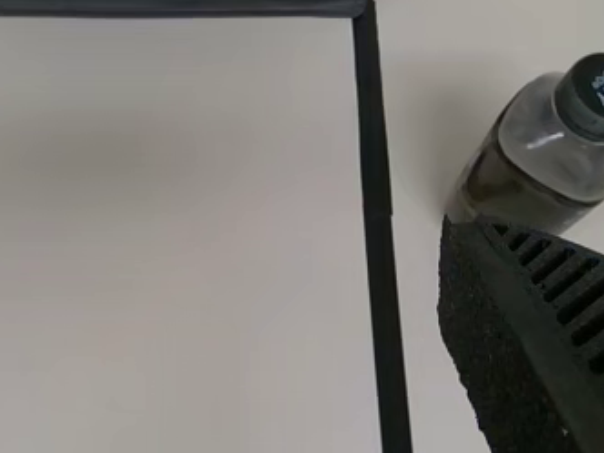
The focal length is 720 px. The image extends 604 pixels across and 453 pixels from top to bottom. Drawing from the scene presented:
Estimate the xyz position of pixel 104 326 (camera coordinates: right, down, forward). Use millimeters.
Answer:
(-120, 61, 430)

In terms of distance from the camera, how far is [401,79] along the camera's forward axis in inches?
20.49

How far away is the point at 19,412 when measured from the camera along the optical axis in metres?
0.41

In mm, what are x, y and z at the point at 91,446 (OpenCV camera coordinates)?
(-120, 125, 404)

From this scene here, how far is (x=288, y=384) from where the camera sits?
0.43m

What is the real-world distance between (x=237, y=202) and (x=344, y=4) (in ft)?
0.58

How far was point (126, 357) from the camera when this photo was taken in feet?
1.39

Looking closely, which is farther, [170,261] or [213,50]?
[213,50]

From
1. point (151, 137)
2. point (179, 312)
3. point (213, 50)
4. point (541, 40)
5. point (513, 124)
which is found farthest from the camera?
point (541, 40)

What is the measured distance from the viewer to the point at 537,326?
89 mm

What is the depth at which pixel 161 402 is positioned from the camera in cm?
41.7

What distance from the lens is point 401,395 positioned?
1.430 ft

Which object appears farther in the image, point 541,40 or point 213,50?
point 541,40

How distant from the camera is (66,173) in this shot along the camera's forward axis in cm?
46.4

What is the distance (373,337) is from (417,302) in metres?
0.04

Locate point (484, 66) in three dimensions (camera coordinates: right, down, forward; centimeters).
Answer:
(13.4, -11.9, 53.3)

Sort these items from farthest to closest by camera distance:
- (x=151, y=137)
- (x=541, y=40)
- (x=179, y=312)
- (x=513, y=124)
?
(x=541, y=40), (x=151, y=137), (x=179, y=312), (x=513, y=124)

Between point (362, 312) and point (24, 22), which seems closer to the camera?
point (362, 312)

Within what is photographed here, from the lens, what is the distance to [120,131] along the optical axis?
480mm

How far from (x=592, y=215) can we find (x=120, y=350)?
1.061ft

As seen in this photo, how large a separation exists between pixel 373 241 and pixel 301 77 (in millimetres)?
132

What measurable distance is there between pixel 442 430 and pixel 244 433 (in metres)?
0.12

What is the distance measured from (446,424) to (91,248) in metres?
0.24
